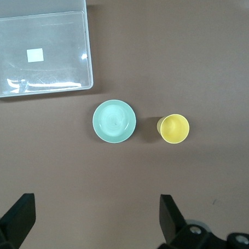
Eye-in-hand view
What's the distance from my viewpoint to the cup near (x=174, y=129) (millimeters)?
The distance between the lens and the cup near (x=174, y=129) is 603 millimeters.
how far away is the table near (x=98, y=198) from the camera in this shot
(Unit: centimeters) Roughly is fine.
The depth of the table near (x=98, y=198) is 64 centimeters.
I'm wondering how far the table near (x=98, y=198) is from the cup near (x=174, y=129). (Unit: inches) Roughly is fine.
In the real scene, the cup near (x=174, y=129) and the table near (x=98, y=198) are separated by 12 inches, point to point.
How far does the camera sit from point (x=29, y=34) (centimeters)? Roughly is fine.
Point (x=29, y=34) lies at roughly 59 centimeters from the camera.
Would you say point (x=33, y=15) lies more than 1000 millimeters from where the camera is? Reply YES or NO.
NO
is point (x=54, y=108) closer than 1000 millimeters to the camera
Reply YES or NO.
YES
